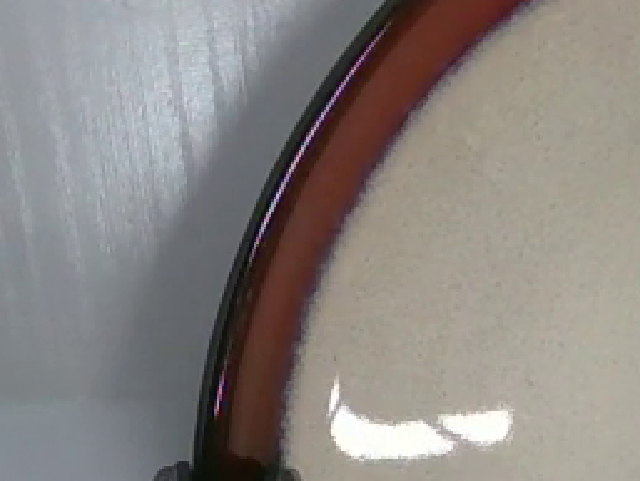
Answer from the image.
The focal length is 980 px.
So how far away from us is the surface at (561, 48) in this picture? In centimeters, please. 15.3
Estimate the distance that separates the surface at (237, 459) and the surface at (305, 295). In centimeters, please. 2.6
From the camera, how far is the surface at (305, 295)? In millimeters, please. 145
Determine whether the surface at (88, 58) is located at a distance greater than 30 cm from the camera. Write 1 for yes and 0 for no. 0
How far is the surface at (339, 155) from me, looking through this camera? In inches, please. 5.7
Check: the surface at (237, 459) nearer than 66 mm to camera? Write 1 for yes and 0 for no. 0
